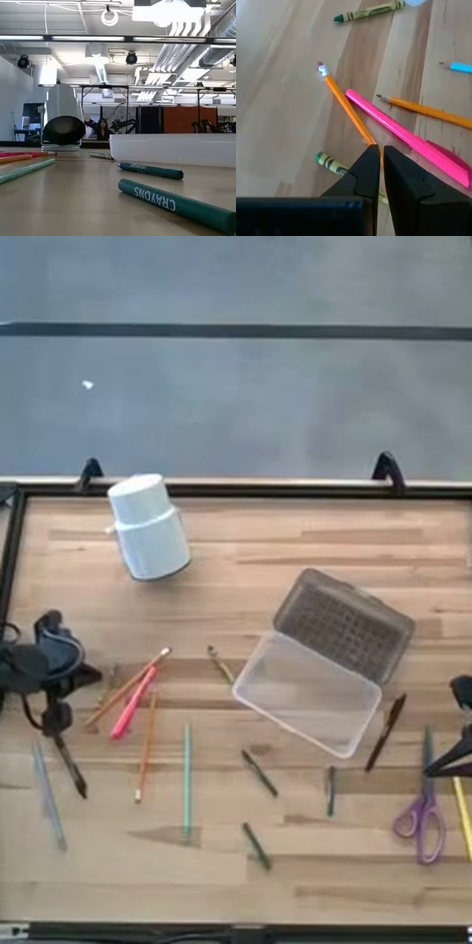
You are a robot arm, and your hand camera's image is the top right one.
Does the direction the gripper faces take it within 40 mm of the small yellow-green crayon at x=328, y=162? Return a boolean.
False
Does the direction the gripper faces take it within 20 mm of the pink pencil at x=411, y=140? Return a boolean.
False
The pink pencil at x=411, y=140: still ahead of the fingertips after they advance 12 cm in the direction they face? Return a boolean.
False
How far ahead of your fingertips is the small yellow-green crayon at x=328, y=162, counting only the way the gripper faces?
Close to 56 mm.
